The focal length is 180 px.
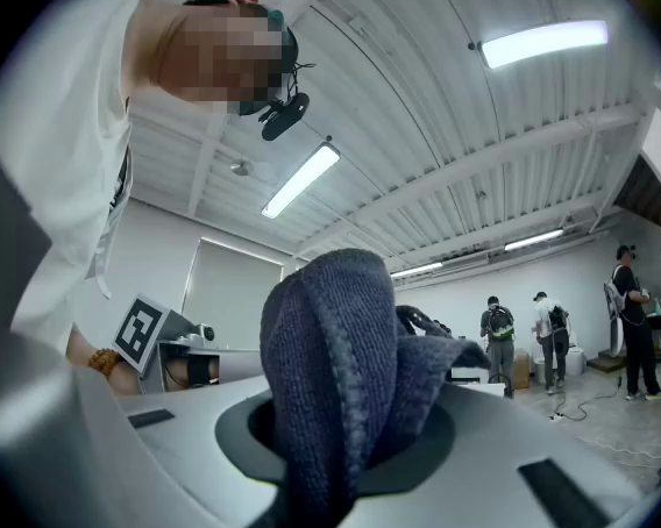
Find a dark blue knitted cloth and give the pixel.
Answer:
[328,348]

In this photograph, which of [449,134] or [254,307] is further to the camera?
[254,307]

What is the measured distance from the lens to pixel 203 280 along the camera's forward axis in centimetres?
269.6

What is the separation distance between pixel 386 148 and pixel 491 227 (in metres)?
2.557

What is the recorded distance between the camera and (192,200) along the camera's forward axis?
2.280 metres

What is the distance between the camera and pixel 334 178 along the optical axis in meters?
2.109

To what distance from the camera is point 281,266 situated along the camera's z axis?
147.24 inches

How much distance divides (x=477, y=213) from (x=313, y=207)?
273.1 cm

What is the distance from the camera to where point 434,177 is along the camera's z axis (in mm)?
1769

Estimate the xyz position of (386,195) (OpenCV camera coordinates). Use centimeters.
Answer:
(76.5, -94.2, 225.9)

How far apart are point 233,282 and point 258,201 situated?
1.540 metres

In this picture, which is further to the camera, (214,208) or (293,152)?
(214,208)

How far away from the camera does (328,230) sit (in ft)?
9.988

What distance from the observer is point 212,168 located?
1.908 m

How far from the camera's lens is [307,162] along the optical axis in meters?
1.499

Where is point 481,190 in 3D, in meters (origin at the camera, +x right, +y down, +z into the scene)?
(2.124, -1.083, 1.907)

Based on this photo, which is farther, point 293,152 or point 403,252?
point 403,252

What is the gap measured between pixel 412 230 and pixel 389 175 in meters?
1.416
